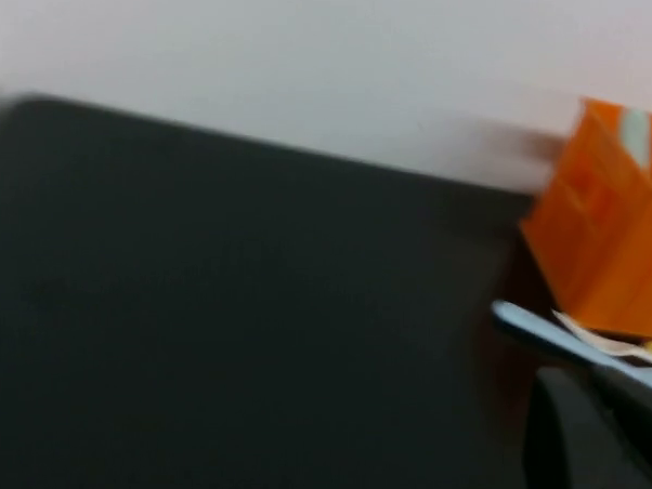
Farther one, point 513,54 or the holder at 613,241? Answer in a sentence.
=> Point 513,54, it's more distant.
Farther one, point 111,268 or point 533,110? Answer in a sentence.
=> Point 533,110, it's more distant.
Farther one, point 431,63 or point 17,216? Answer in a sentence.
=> Point 431,63, it's more distant.
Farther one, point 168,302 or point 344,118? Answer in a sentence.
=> Point 344,118, it's more distant.
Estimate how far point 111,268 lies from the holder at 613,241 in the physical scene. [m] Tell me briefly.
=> About 0.342 m, straight-line.
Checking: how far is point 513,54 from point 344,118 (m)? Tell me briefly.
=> Roughly 0.157 m in a straight line.
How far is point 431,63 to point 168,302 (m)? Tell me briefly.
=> About 0.320 m.
